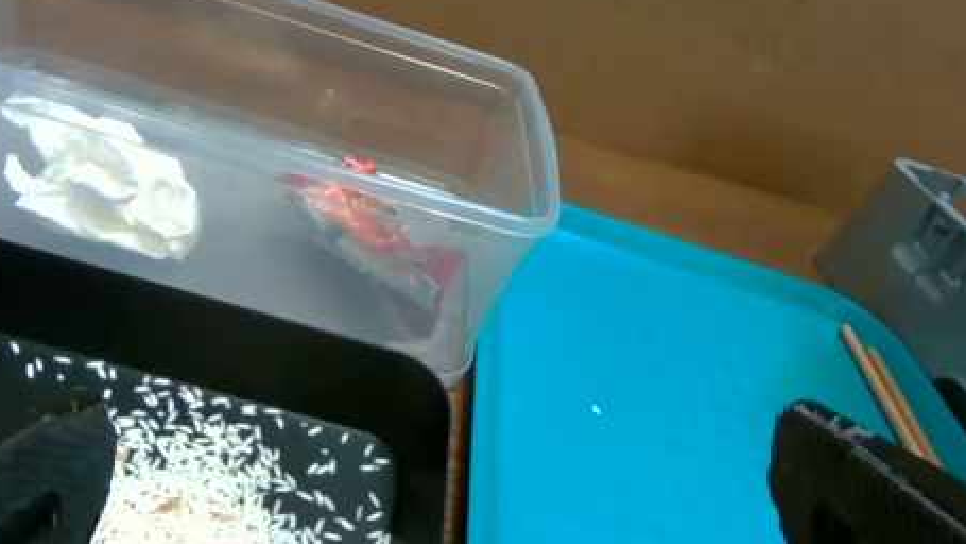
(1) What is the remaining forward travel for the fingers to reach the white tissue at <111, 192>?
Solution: The white tissue at <111, 192> lies ahead of the gripper tips, along the gripper axis, by 17.4 cm.
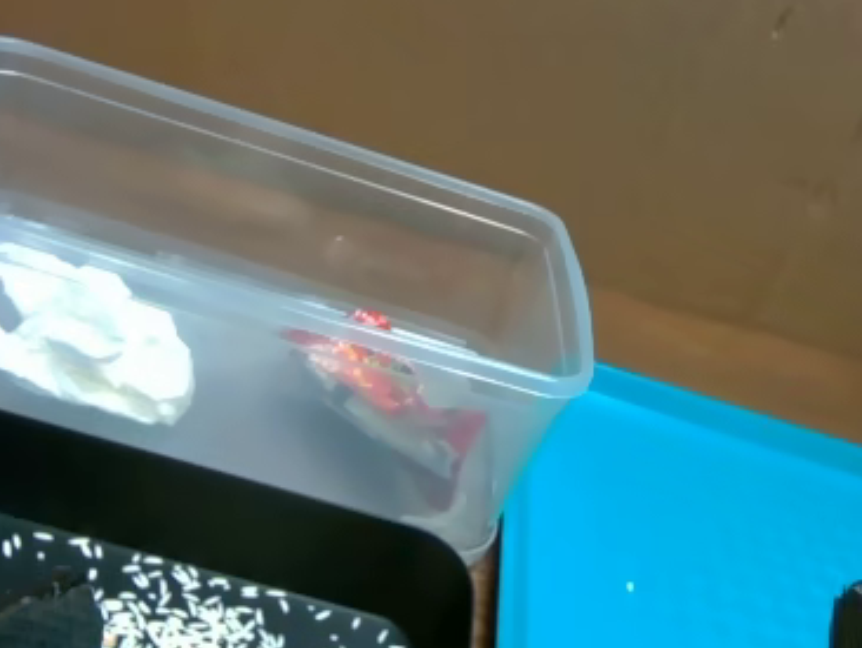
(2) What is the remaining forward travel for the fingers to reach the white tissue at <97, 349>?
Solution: The white tissue at <97, 349> lies ahead of the gripper tips, along the gripper axis, by 17.5 cm.
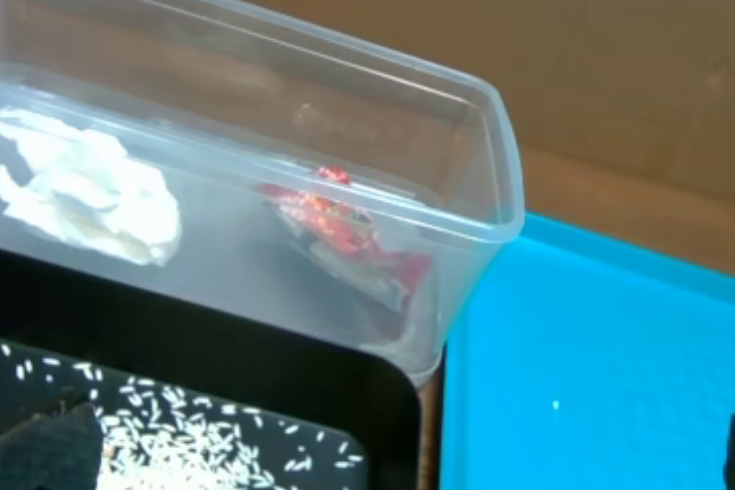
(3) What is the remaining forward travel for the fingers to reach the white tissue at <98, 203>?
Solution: The white tissue at <98, 203> lies ahead of the gripper tips, along the gripper axis, by 17.4 cm.
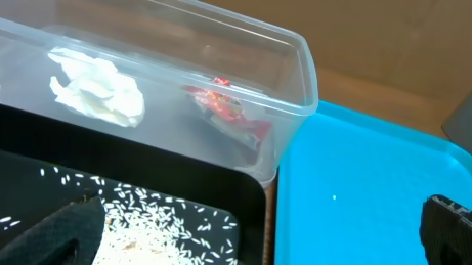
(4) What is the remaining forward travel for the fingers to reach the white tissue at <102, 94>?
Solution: The white tissue at <102, 94> lies ahead of the gripper tips, along the gripper axis, by 17.4 cm.
